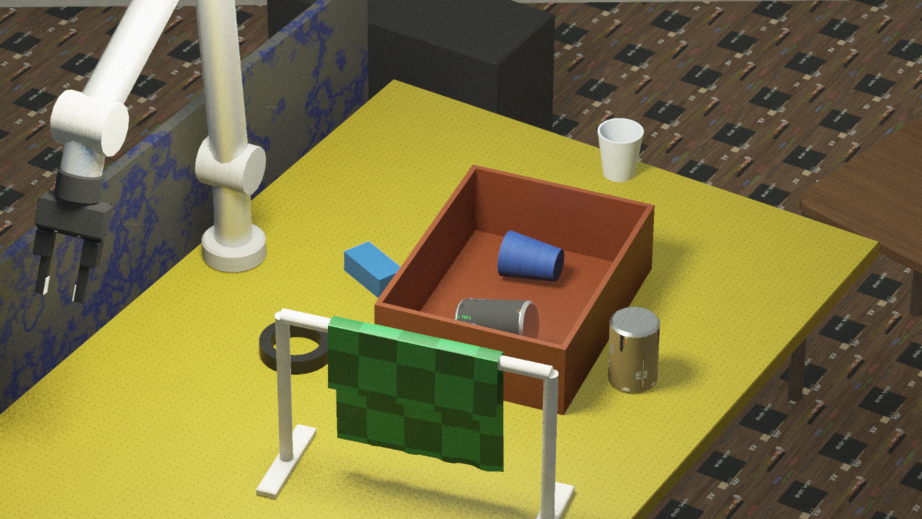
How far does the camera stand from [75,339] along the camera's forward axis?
207.92 inches

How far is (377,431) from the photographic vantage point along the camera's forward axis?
4882mm

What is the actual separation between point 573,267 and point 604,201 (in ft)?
0.40

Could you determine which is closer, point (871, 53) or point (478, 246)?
point (478, 246)

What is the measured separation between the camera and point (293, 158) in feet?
18.72

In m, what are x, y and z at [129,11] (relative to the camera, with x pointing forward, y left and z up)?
(4.865, 0.469, 0.351)

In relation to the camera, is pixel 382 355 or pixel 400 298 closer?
pixel 382 355

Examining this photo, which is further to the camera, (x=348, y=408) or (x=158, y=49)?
(x=158, y=49)

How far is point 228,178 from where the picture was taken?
5.25 m

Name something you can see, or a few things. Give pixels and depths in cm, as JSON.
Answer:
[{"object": "cup", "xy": [529, 259], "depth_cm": 527.6}]

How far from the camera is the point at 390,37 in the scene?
22.408 ft

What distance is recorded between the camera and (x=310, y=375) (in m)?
5.13

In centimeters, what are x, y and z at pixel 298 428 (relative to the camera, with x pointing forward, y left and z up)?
(500.4, 23.6, -24.6)

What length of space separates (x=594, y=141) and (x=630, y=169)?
5.810 feet

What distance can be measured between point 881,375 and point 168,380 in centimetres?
197.1

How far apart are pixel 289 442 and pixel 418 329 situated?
0.28m

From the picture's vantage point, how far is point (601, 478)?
493.3cm

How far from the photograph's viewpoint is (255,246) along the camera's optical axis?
17.517 feet
